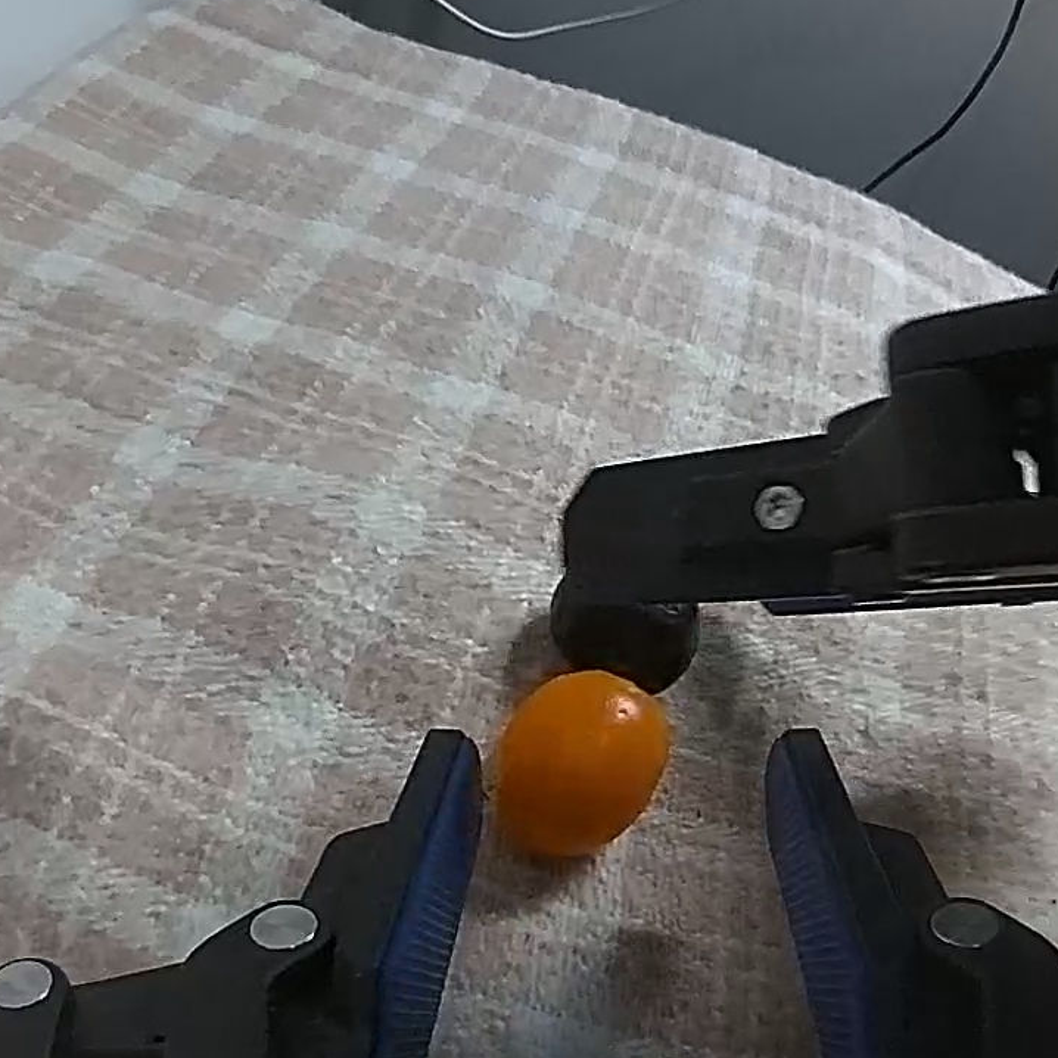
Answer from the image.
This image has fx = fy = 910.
- Teleop here, how wide is the small orange at pixel (581, 755) so I can set the jaws?
- The real-world width of the small orange at pixel (581, 755) is close to 2.3 centimeters.
